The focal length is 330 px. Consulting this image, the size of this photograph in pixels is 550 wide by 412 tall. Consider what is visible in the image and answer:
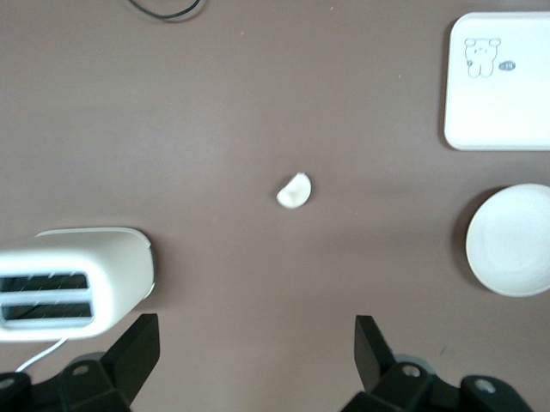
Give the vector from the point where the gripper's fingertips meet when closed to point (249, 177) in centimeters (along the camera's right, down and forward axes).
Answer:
(-3.9, -12.0, 42.5)

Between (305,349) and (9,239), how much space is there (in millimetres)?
587

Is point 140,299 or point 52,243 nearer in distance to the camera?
point 52,243

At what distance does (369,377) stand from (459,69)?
59.4cm

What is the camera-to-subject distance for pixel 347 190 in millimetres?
591

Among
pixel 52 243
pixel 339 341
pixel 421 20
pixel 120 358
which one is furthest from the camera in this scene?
pixel 339 341

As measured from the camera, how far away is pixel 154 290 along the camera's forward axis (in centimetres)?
61.7

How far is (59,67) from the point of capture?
1.863 ft

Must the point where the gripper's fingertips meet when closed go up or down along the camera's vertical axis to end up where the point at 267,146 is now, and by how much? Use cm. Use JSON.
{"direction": "up", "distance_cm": 17.3}

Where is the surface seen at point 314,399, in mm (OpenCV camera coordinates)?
(71, 369, 643)

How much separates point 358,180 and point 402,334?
11.94 inches

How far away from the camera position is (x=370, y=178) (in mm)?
588

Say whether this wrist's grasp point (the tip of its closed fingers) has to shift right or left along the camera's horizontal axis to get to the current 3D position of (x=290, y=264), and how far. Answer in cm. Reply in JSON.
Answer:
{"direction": "right", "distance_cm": 3.4}

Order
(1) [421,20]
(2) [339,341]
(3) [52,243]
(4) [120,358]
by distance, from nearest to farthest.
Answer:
(4) [120,358], (3) [52,243], (1) [421,20], (2) [339,341]

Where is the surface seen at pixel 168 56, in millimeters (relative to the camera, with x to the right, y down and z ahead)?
(-187, -262, 564)

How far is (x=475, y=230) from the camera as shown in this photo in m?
0.589

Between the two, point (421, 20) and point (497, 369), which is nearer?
point (421, 20)

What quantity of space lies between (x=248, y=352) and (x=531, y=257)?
1.799 feet

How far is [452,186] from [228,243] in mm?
414

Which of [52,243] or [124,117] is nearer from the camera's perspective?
[52,243]

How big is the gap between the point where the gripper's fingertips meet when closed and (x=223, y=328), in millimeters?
498

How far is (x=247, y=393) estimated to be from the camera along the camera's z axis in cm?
64.2

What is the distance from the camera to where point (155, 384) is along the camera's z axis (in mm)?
642

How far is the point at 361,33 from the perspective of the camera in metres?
0.557

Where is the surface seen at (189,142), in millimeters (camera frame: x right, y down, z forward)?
(-154, -117, 583)

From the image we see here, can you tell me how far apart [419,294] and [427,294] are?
0.047 feet

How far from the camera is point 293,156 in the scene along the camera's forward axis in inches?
23.01
